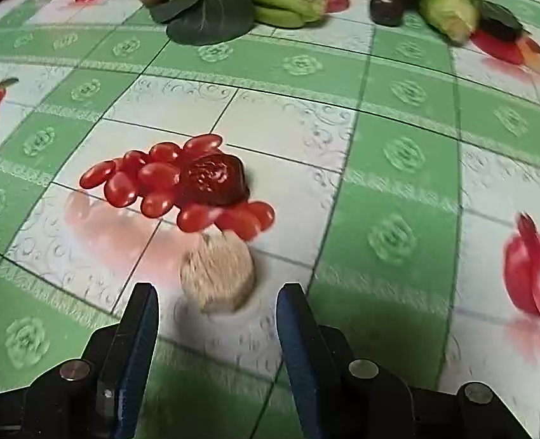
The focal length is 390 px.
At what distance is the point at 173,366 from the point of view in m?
0.13

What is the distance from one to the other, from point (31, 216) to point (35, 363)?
0.08m

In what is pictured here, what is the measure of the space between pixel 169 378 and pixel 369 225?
101 millimetres

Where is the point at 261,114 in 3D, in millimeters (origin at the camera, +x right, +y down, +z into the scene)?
(-4, -55, 202)

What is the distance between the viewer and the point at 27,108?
216 mm

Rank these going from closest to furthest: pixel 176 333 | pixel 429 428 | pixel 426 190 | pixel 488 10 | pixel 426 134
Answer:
pixel 429 428, pixel 176 333, pixel 426 190, pixel 426 134, pixel 488 10

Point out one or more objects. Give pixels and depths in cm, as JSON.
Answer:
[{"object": "wrinkled red date", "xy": [216, 179], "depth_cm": 15.9}, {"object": "beige fruit chunk", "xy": [218, 271], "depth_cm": 13.3}]

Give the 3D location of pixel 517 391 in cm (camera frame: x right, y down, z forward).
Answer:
(10.0, 6.8, 12.1)

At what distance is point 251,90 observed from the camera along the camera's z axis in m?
0.21

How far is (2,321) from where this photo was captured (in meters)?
0.14

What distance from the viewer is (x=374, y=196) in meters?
0.17

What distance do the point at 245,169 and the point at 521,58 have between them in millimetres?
244

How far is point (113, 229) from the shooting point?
0.16 m

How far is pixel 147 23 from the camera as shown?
27.1cm

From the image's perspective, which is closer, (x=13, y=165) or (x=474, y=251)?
(x=474, y=251)

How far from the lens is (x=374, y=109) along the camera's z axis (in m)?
0.20

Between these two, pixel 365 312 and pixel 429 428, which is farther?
pixel 365 312

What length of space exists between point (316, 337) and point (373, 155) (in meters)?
0.12
